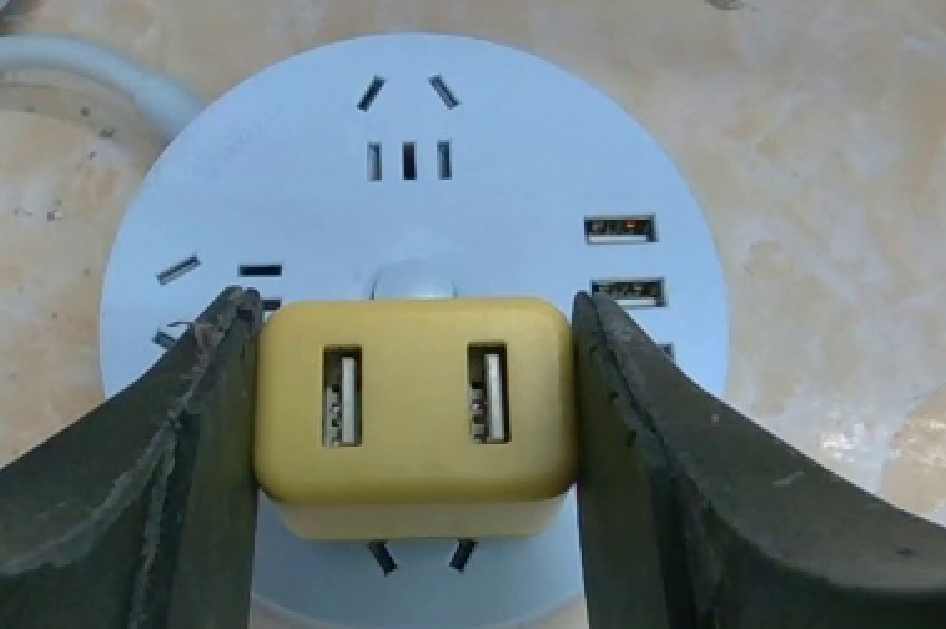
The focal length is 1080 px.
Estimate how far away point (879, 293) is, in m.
0.217
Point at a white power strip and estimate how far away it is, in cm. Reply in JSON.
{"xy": [400, 170], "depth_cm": 19.5}
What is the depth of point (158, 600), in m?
0.081
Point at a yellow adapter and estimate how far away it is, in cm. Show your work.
Location: (415, 388)
Edges: (416, 300), (416, 537)
Size in the image = 537 − 300 = 237 px
Physical size ≈ 2.9 cm
Depth = focal length × physical size ÷ size in the image = 1080 × 2.9 ÷ 237 = 13.2 cm
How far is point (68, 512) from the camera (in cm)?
7.6
